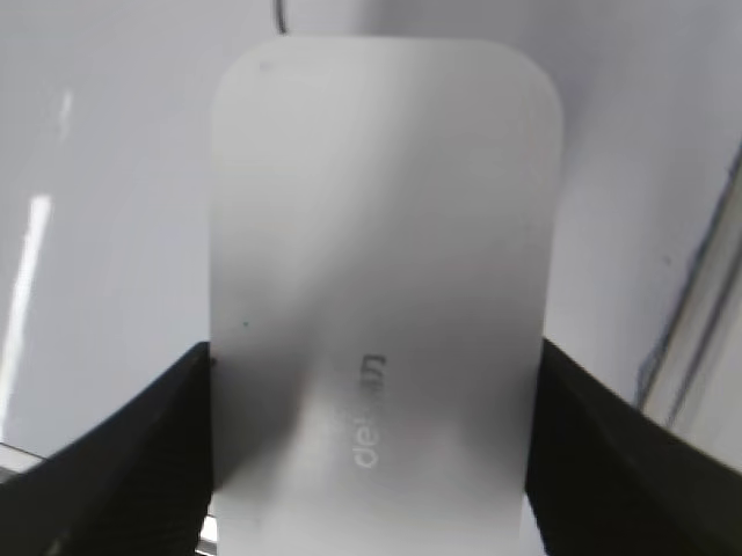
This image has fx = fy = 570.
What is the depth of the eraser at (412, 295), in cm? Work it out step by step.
Physical size ≈ 6.0 cm
Edge pixels: (211, 295), (545, 295)
Apparent size = 545 - 211 = 334 px
Distance = focal length * physical size / apparent size = 570 * 6.0 / 334 = 10.2 cm
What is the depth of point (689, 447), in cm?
7.9
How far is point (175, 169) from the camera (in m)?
0.229
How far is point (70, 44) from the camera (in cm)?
22.4
